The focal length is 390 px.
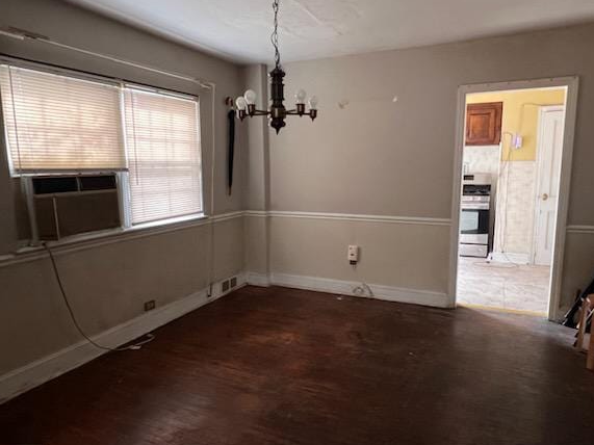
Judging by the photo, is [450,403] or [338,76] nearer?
[450,403]

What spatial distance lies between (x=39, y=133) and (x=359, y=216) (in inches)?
118

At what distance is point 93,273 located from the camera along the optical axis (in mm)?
3020

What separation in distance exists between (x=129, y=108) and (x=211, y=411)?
7.94 feet

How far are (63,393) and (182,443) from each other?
1027 mm

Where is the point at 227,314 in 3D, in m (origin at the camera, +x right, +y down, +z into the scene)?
(-0.70, 0.93, 3.92)

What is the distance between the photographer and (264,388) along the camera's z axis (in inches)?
103

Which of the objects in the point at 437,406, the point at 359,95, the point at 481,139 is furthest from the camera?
the point at 481,139

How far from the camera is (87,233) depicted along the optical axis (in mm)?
2934

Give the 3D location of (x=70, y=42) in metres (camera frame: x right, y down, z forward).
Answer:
(-1.59, -1.26, 2.75)

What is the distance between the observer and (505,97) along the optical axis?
5644 millimetres

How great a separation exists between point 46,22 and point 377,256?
11.5 feet

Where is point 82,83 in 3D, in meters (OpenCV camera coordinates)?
(-1.55, -1.01, 2.84)

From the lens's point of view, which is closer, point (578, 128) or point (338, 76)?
point (578, 128)

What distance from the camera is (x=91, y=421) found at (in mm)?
2273

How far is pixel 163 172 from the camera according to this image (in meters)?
3.63

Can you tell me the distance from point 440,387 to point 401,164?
2.23m

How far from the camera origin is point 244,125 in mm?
4654

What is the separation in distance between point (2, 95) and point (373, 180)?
126 inches

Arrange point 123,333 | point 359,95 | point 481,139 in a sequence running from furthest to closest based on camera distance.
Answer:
point 481,139 > point 359,95 > point 123,333

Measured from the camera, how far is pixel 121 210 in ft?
10.5

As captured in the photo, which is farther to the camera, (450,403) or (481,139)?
(481,139)

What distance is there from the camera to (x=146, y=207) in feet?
11.4
